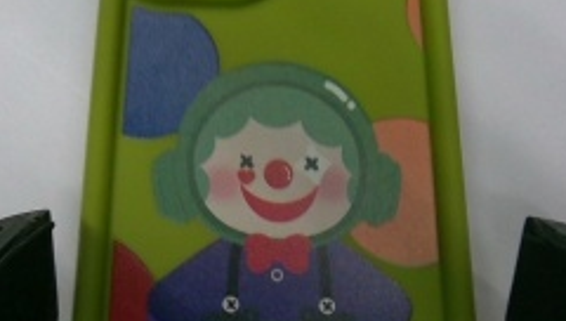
How far does the lime-green clown-print phone case at (x=279, y=206) lie from the point of view of this shot, in m? No need to be exact. Reply in plain English.
The lime-green clown-print phone case at (x=279, y=206) has a depth from the camera of 0.10 m.

From where this photo was taken, how far away is point (x=352, y=149), in m? No need to be exact. Reply in plain English.
Along the camera's viewing axis, point (x=352, y=149) is 0.11 m out.

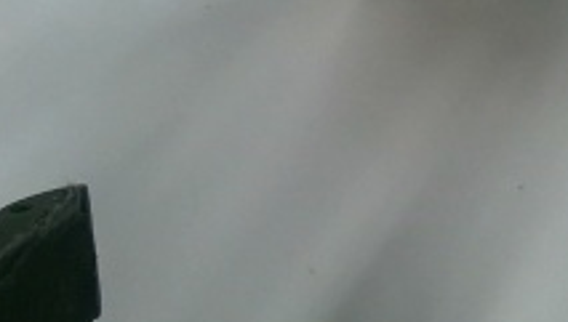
How far does point (x=318, y=286) lie from the point of view of this shot, in m? No need to be exact. Reply in plain English.
Point (x=318, y=286) has a depth from the camera of 0.17 m.

From where this photo was taken, how far away is point (x=481, y=264), in m? No need to be exact. Reply in plain English.
Along the camera's viewing axis, point (x=481, y=264) is 0.17 m out.

